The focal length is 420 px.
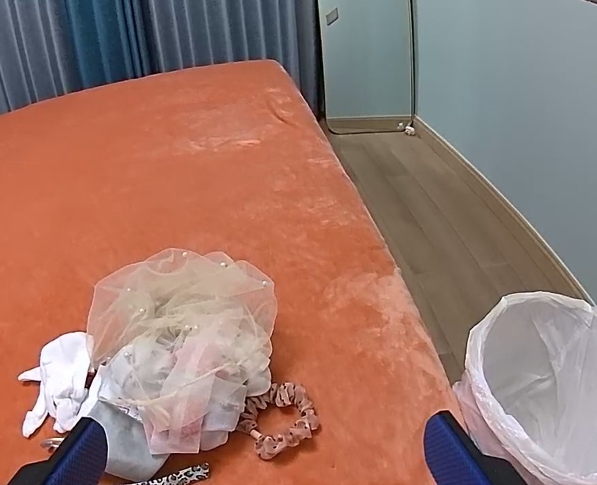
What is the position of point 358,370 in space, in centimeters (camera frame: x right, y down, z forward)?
(5.9, 12.2, 38.9)

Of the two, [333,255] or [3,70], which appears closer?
[333,255]

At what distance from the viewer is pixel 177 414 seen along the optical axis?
11.59 inches

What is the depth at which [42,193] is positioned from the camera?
74.1 cm

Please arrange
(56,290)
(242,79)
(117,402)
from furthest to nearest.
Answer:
(242,79), (56,290), (117,402)

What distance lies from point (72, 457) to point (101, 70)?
7.098 ft

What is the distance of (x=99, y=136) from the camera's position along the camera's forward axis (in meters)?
0.962

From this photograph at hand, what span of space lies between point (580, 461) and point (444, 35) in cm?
180.9

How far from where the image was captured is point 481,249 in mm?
1348

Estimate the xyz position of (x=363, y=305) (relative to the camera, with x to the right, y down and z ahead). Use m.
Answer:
(0.073, 0.069, 0.465)

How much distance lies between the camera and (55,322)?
0.452m

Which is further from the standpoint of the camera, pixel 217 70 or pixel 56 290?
pixel 217 70

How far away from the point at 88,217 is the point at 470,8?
1.607 meters

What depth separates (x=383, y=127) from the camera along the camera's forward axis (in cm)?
218.3

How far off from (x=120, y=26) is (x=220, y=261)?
1796mm

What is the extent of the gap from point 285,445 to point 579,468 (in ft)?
1.357

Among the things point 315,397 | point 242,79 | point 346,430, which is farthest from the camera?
point 242,79

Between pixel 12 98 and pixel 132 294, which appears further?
pixel 12 98

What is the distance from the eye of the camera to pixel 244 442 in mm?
328

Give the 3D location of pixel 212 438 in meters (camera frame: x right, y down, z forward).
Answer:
(-0.069, 0.159, 0.310)

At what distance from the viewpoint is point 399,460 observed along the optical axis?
1.017ft

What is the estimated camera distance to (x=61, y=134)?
3.374ft

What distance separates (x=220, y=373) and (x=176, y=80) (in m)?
1.268
